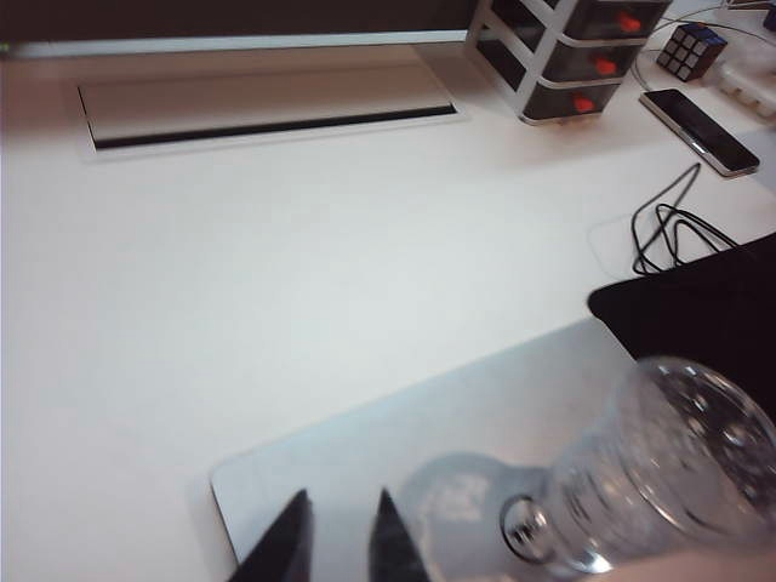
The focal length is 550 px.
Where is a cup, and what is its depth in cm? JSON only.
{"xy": [662, 473], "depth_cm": 23.7}
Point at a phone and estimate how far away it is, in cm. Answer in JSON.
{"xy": [702, 115], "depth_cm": 74.0}
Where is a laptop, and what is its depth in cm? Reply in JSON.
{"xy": [485, 412], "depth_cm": 37.6}
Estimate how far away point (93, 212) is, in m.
0.42
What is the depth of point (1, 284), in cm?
36.6
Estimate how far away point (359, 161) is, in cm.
53.1
